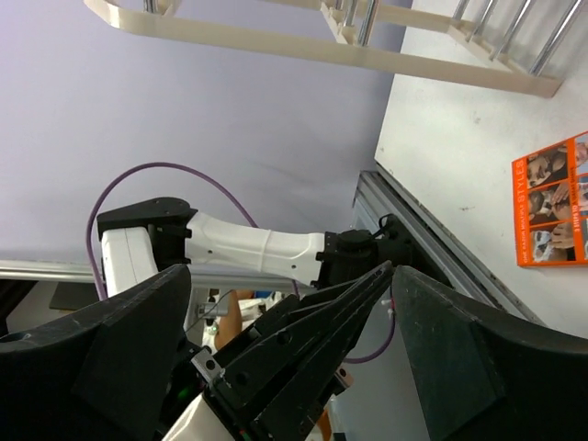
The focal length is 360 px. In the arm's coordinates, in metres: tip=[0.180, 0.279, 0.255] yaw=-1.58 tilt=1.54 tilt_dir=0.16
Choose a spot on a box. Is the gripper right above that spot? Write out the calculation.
Box: at (549, 178)
Spot straight below the gripper: right of the picture
Gap right in the picture ~ -0.058 m
Gap up in the picture ~ 0.117 m
Picture right, in the arm's axes = (cos(yaw), sin(yaw)) = (cos(-1.58), sin(-1.58)) = (-0.009, -1.000)
Picture up, in the arm's axes = (-sin(yaw), cos(yaw)) = (1.000, -0.009)
Move = gap right * picture right + gap up * picture up = -0.058 * (-0.009, -1.000) + 0.117 * (1.000, -0.009) = (0.118, 0.057) m
Goal = tip + move = (0.180, 0.279) + (0.118, 0.057) = (0.298, 0.336) m
Distance to move = sqrt(0.118**2 + 0.057**2) = 0.131 m
Lined up (within 0.02 m)? 0.131 >= 0.02, so no
